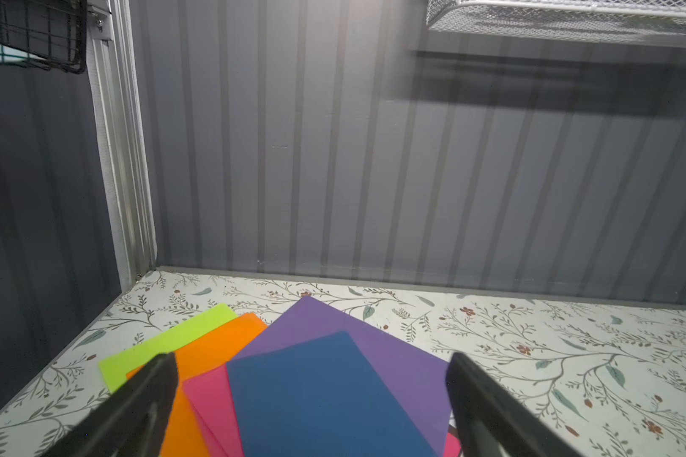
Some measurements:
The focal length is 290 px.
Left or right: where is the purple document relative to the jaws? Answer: right
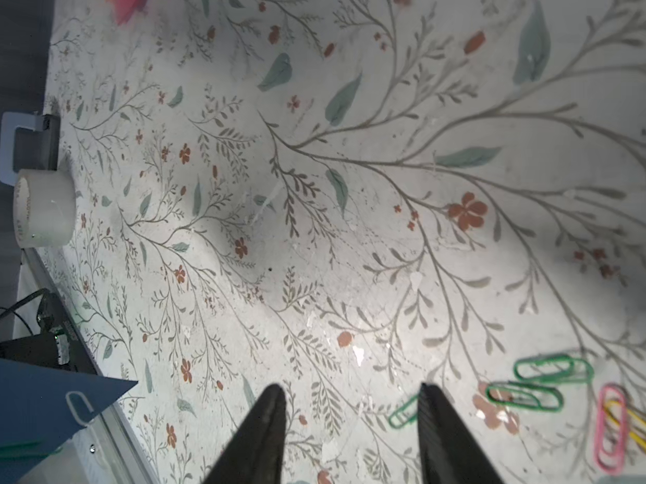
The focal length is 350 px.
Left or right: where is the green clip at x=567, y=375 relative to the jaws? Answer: right
